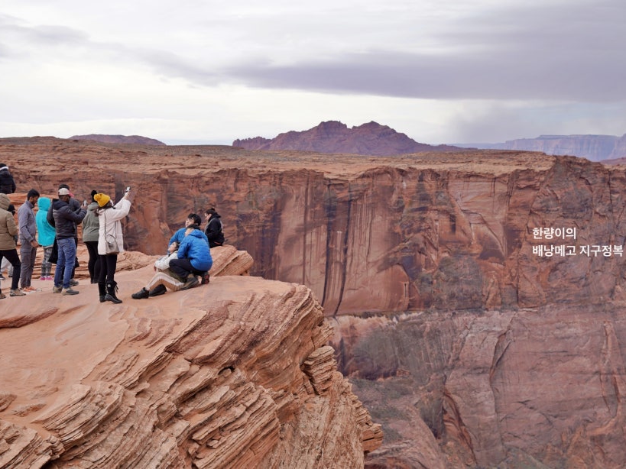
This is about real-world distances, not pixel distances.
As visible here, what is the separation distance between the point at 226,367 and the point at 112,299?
101 inches

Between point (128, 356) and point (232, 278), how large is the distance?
444 centimetres

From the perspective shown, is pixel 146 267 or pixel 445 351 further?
pixel 445 351

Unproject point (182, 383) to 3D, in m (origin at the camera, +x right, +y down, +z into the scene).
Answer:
(-2.11, 2.41, 9.94)

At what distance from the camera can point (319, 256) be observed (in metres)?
43.4

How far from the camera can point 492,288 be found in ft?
148

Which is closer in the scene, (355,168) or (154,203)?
(154,203)

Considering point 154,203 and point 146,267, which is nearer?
point 146,267

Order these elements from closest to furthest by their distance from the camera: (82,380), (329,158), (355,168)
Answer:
(82,380)
(355,168)
(329,158)

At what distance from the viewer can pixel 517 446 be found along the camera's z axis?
3900cm

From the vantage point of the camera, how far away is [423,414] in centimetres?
3930

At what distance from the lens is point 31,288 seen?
13207mm

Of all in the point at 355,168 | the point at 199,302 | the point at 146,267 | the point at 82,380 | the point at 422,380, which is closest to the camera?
the point at 82,380

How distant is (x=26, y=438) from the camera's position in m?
7.45

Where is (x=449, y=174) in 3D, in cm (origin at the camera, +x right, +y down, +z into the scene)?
(991, -435, 4511)

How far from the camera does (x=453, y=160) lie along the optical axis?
6285 centimetres

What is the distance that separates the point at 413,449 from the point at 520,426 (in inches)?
426

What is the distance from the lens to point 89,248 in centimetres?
1263

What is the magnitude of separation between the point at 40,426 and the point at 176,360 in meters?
2.67

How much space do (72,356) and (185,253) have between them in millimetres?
3425

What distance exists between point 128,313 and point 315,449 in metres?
4.72

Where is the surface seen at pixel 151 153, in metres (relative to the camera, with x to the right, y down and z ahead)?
(-14.45, -7.30, 55.23)

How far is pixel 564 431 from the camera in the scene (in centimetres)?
3994
